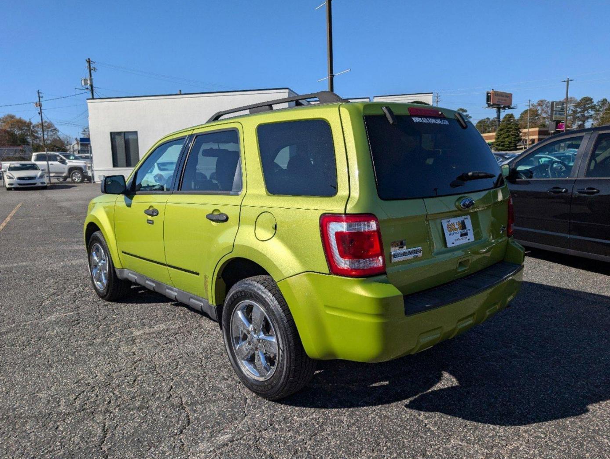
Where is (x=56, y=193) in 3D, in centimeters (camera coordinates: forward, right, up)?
(2247, -1230, 180)

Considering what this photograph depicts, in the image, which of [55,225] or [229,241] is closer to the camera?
[229,241]

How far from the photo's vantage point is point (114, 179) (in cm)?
416

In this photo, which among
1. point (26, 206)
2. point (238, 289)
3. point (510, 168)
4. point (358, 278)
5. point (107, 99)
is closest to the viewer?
point (358, 278)

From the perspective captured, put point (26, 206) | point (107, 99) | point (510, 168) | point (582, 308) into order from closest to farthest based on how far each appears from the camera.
1. point (582, 308)
2. point (510, 168)
3. point (26, 206)
4. point (107, 99)

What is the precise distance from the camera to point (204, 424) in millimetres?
2572

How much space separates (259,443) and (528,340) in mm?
2391

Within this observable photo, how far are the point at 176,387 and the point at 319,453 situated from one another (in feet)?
3.81

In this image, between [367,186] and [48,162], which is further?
[48,162]

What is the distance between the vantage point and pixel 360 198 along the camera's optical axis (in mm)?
2308

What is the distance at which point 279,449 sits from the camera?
7.70ft

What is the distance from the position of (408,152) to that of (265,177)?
2.93 feet

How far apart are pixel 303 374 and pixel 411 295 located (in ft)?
2.54

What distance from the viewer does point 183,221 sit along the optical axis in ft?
11.1

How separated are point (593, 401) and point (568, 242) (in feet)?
10.6

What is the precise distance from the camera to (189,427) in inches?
100

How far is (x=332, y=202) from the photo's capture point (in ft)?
7.81

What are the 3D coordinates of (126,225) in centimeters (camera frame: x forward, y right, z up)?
(423, -166, 4)

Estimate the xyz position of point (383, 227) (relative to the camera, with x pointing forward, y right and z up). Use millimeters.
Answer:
(2331, 406, 13)

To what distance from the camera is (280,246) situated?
8.39 ft

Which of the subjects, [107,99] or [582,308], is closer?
[582,308]

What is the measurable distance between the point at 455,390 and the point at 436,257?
37.2 inches

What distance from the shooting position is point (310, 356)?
249cm
